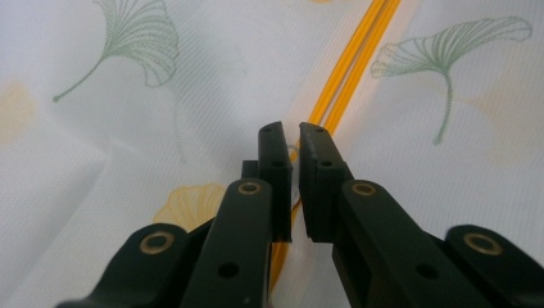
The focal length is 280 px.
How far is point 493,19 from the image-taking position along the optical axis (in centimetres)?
13.1

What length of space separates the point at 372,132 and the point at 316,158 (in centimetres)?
4.6

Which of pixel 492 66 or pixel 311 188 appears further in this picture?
pixel 492 66

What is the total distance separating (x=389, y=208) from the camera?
6.2cm

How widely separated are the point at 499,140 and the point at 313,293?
0.337 ft

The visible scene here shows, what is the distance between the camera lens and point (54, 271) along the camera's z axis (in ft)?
0.318

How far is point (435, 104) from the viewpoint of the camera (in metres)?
0.121

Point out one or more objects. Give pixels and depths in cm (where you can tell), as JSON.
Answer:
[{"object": "mesh bag", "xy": [212, 71]}, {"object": "orange zipper", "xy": [349, 71], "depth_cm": 12.3}]

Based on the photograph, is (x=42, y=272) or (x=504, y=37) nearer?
(x=42, y=272)

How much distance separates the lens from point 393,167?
0.372ft

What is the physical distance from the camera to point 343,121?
117mm

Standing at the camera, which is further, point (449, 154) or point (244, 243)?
point (449, 154)

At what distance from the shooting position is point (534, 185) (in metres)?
0.114

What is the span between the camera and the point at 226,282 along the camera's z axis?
0.145 ft

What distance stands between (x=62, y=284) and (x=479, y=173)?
16.5 centimetres

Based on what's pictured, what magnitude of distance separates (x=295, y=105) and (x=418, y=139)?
54 millimetres

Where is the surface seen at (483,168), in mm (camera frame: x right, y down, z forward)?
(89, 6, 116)

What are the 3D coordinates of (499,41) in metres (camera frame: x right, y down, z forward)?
(0.106, -0.052, 0.128)
